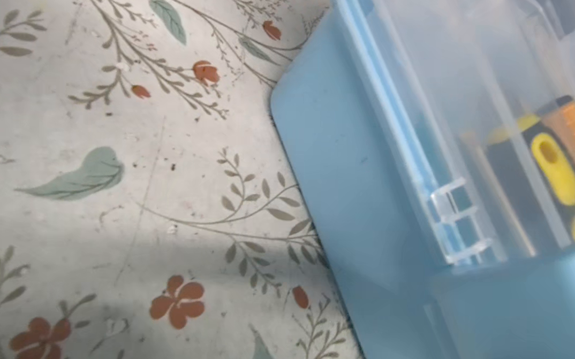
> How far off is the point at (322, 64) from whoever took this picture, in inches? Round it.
Its depth is about 6 in.
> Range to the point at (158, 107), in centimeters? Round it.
About 16 cm.
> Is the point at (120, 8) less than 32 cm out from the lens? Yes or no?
yes
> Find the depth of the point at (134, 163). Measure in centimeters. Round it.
I'd estimate 14 cm.
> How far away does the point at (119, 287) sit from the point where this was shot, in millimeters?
It's roughly 126 mm from the lens.
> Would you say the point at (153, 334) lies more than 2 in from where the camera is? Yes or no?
yes
